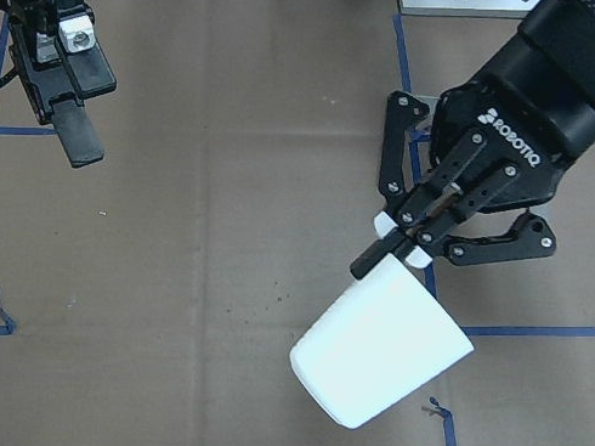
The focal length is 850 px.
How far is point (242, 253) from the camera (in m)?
0.899
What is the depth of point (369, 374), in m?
0.457
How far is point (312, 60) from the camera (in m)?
1.037
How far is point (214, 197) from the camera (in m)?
0.934
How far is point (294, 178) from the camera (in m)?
0.948
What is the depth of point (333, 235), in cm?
91.2
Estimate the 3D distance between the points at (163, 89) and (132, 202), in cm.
15.4
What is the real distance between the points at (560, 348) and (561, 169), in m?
0.455
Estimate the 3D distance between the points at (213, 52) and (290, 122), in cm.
13.5
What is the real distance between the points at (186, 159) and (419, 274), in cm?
28.6
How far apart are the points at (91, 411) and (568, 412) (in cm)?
46.4
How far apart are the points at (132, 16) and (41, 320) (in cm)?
40.6
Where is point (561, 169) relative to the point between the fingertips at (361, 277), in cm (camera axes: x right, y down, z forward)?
10.7, -6.1, -2.2
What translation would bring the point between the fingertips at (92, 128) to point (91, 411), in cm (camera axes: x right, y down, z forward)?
-6.5, 24.1, 30.6
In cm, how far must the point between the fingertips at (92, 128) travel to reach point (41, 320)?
41.0
